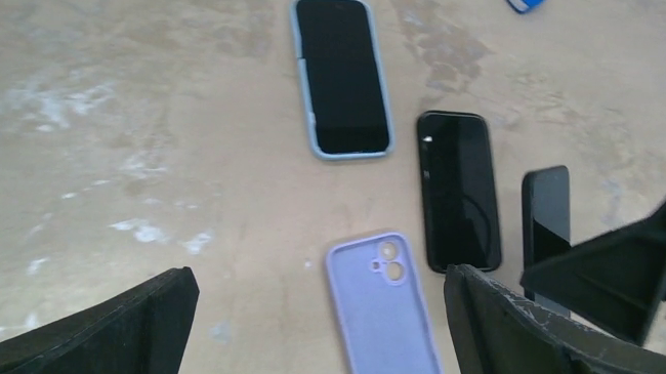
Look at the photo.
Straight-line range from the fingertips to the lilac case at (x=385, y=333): 24.0 cm.
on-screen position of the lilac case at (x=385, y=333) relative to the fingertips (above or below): Below.
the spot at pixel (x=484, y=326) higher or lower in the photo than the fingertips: Lower.
